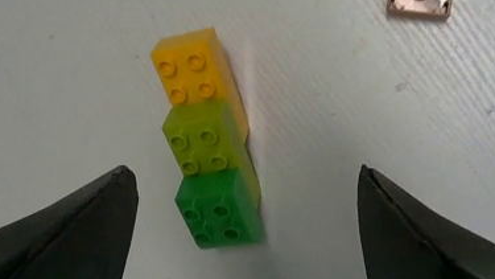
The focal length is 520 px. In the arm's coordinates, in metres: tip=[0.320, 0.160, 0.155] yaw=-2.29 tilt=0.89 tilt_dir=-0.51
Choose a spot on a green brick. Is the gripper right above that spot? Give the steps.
Green brick: at (217, 205)
Spot straight below the gripper: (321, 147)
Offset right in the image ≈ -0.044 m
Offset up in the image ≈ -0.027 m
Image right, in the arm's axes = (cos(yaw), sin(yaw)) = (cos(-2.29), sin(-2.29)) = (-0.659, -0.752)
Image up, in the arm's axes = (-sin(yaw), cos(yaw)) = (0.752, -0.659)
Move = offset right · image right + offset up · image up = -0.044 · (-0.659, -0.752) + (-0.027) · (0.752, -0.659) = (0.009, 0.051) m
New position = tip + move = (0.320, 0.160) + (0.009, 0.051) = (0.329, 0.211) m
Length of the move = √(0.009² + 0.051²) = 0.052 m
Lined up (within 0.02 m)? 0.052 ≥ 0.02, so no
